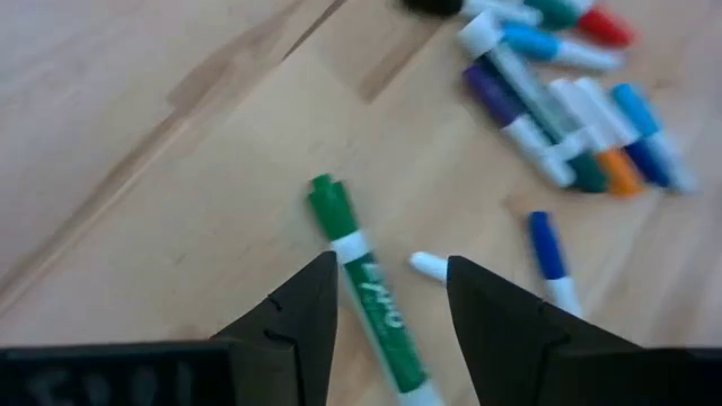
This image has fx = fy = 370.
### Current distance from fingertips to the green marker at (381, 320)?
5.6 centimeters in a straight line.

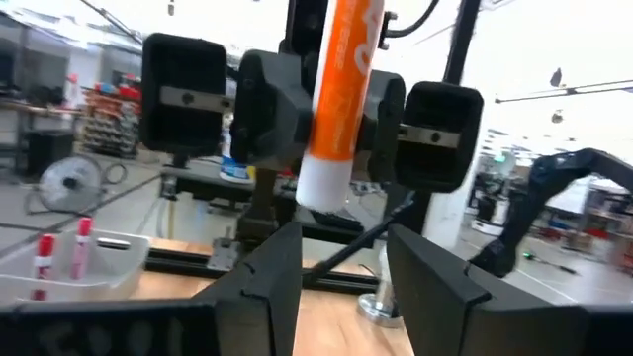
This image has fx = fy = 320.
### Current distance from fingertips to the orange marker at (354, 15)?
6.9 centimeters in a straight line.

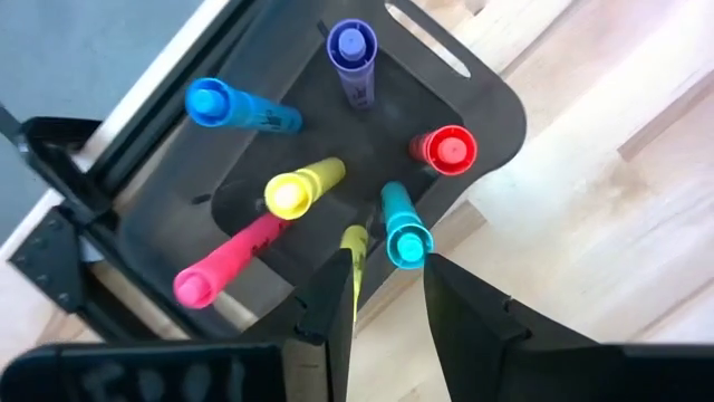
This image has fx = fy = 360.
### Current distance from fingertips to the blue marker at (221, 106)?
9.0 centimeters in a straight line.

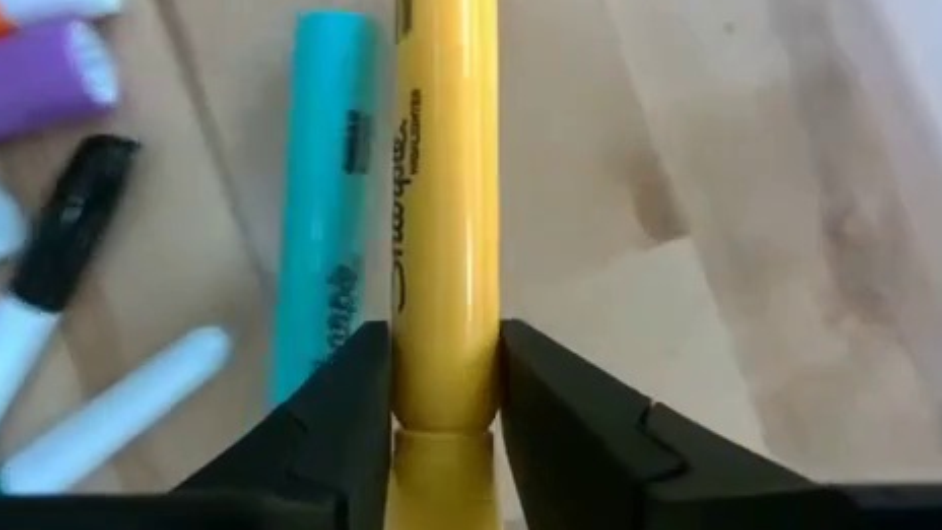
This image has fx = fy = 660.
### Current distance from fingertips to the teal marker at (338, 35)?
6.1 centimeters in a straight line.

